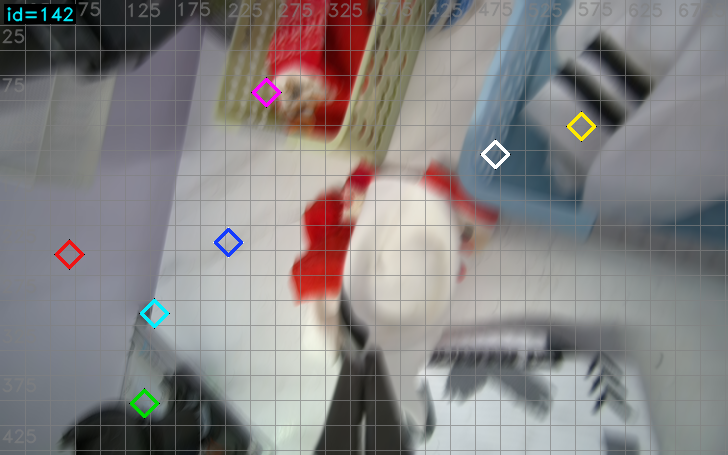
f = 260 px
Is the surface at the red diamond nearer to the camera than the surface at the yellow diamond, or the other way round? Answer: The surface at the yellow diamond
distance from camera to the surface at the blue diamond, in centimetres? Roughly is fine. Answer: 40 centimetres
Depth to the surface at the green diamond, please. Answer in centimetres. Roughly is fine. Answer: 49 centimetres
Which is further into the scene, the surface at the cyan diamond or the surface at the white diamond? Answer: The surface at the cyan diamond
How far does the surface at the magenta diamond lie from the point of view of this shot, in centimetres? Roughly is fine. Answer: 35 centimetres
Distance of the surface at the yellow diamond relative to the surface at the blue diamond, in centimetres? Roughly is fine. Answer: 43 centimetres
